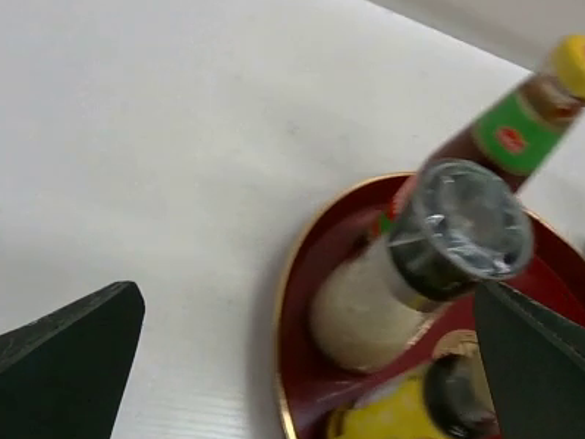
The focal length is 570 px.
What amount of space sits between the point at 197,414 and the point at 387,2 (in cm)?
46.0

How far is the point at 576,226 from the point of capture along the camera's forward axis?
502 millimetres

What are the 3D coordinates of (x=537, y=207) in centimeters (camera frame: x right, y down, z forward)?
(21.7, -1.0, 49.5)

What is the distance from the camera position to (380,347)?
0.308 m

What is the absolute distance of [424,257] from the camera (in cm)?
24.4

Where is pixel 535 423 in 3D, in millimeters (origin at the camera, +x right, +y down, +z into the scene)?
(46, 39, 104)

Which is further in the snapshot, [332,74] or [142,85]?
[332,74]

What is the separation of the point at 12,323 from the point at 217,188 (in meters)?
0.145

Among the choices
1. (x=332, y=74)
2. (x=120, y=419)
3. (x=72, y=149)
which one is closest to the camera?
(x=120, y=419)

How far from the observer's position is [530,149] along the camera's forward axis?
273mm

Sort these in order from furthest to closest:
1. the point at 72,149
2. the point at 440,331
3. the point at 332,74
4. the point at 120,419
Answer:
the point at 332,74, the point at 440,331, the point at 72,149, the point at 120,419

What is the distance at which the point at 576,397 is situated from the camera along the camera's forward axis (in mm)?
87

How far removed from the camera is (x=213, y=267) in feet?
1.125

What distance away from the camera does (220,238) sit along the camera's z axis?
1.167 ft

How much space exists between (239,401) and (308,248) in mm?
104

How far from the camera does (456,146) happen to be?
30.3cm

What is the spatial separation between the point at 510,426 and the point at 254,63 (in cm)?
38.2

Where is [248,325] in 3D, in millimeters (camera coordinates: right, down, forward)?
(-25, 61, 331)

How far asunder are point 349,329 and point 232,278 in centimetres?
8.0

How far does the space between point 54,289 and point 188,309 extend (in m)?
0.070

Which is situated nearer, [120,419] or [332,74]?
[120,419]

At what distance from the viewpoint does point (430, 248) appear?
0.239 m

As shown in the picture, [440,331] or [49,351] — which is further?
[440,331]
